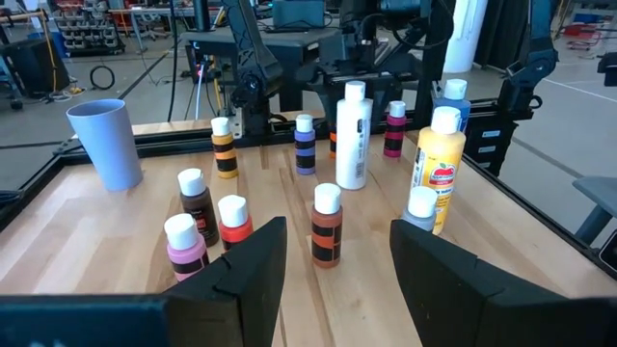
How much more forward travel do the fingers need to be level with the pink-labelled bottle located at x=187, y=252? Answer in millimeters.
Roughly 144 mm
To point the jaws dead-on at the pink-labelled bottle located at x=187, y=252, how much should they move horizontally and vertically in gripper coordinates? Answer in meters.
0.123 m to the left and 0.105 m down
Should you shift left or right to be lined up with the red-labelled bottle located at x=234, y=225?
Left
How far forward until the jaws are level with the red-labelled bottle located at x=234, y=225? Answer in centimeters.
Roughly 17.3 cm
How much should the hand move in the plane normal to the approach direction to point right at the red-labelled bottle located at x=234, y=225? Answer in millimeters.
85 mm to the left and 93 mm down
